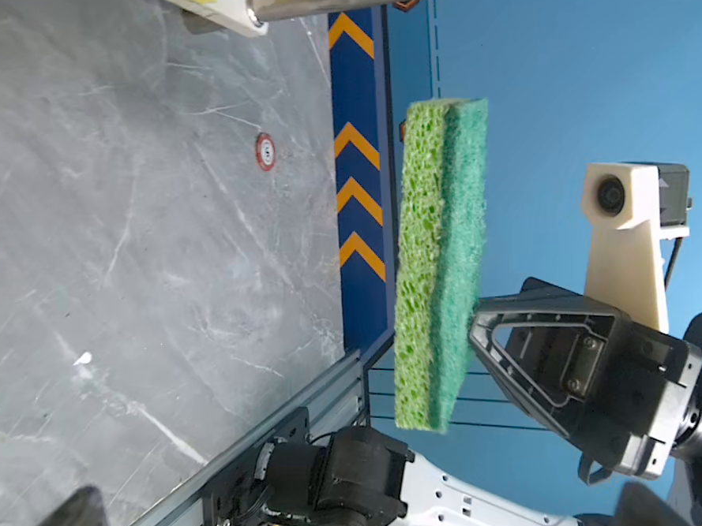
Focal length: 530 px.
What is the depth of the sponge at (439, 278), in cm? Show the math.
Actual span ≈ 11.5 cm
Opposite edges: (433, 429), (448, 99)
Span in pixels = √((448 − 433)² + (429 − 99)²) = 330 px
Depth = focal length × actual span ÷ span in pixels = 530 × 11.5 ÷ 330 = 18.5 cm
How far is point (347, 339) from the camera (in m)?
0.853
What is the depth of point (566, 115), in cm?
74.9
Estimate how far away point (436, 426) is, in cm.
20.2
